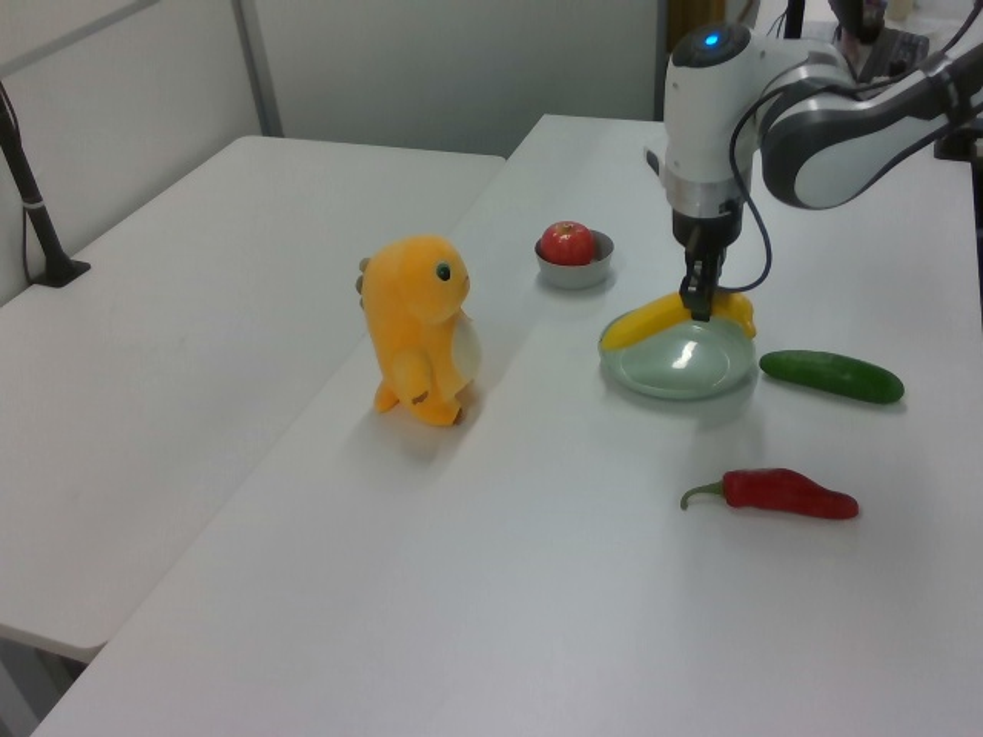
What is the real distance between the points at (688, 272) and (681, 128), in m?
0.21
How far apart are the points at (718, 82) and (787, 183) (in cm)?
11.2
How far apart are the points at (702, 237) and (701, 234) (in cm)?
0.5
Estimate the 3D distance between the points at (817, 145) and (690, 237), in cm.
21.6
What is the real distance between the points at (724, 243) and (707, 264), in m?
0.03
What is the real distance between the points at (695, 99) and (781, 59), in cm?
8.6
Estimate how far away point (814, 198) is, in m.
0.84
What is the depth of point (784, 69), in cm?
86.8
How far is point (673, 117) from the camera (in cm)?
89.8
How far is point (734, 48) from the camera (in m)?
0.84
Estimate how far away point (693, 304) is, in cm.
107.3
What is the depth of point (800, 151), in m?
0.82
